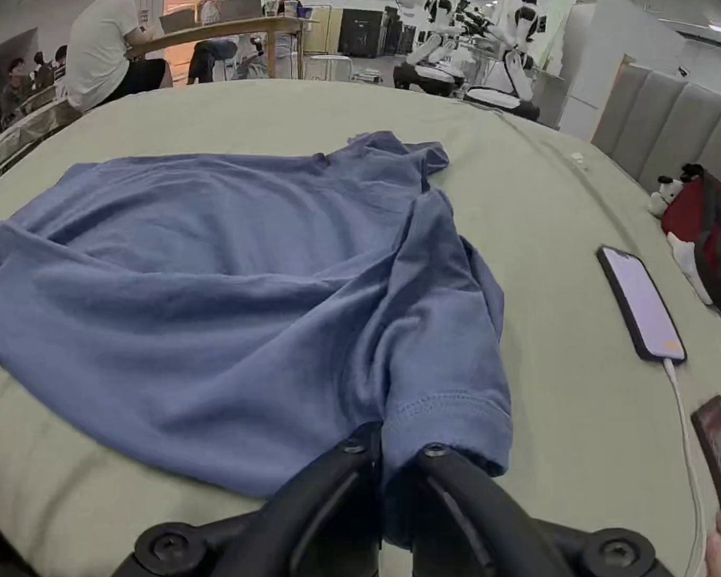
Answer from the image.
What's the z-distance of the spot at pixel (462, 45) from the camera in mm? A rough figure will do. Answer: 2686 mm.
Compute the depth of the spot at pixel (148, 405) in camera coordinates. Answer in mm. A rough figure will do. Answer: 125 mm.
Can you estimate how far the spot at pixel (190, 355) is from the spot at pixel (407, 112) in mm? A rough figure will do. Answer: 636 mm.
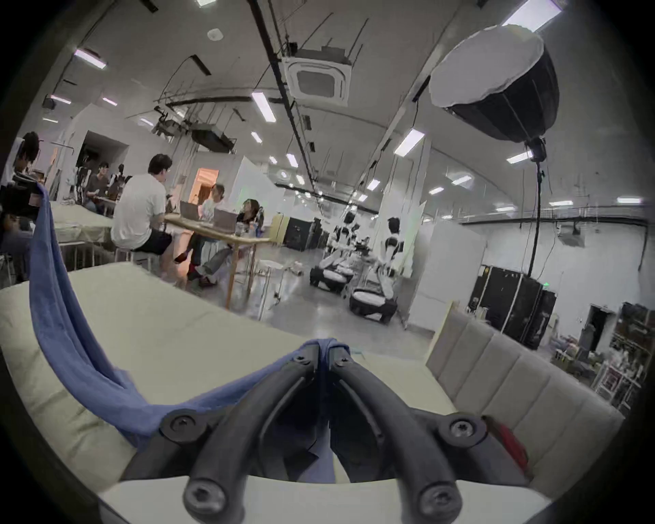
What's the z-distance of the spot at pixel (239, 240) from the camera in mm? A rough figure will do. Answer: 1586 mm.
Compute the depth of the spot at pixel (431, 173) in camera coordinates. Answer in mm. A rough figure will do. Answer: 6159 mm.
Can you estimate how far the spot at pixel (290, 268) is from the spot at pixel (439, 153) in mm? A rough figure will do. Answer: 6082 mm.
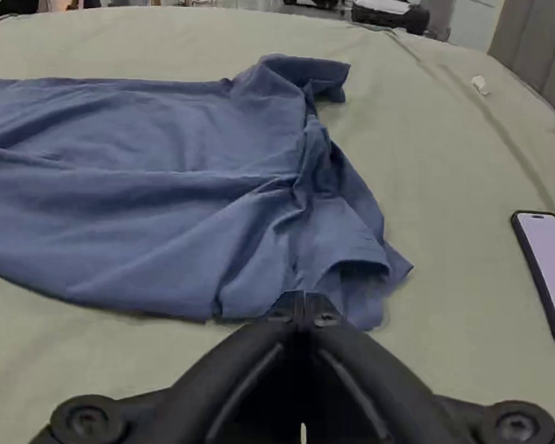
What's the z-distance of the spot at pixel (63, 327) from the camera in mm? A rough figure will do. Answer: 181 mm.
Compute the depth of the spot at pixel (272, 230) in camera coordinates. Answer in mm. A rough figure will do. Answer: 237 mm.
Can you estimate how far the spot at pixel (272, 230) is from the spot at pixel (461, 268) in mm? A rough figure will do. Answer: 167 mm.
